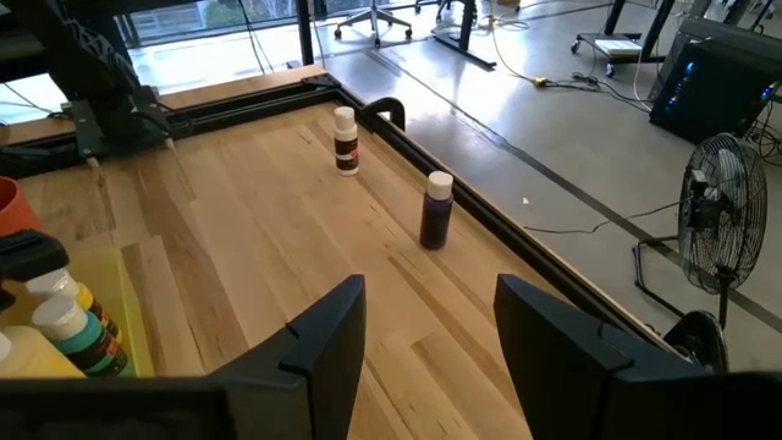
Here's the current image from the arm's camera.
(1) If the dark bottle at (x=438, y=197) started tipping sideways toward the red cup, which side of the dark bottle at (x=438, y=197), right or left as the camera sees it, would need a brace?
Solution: Left
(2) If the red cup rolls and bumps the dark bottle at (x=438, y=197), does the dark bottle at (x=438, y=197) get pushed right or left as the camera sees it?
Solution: Right
